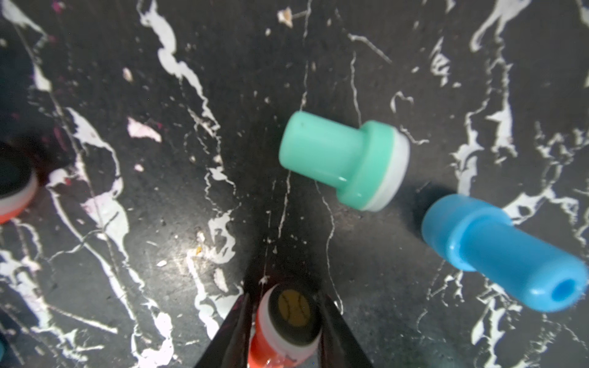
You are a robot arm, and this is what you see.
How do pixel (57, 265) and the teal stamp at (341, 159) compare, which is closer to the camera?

the teal stamp at (341, 159)

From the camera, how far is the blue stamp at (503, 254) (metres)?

0.065 m

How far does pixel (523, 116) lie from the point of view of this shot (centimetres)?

8.1 cm

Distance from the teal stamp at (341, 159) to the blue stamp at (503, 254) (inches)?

2.4 in

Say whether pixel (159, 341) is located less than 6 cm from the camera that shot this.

no

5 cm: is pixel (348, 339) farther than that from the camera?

yes

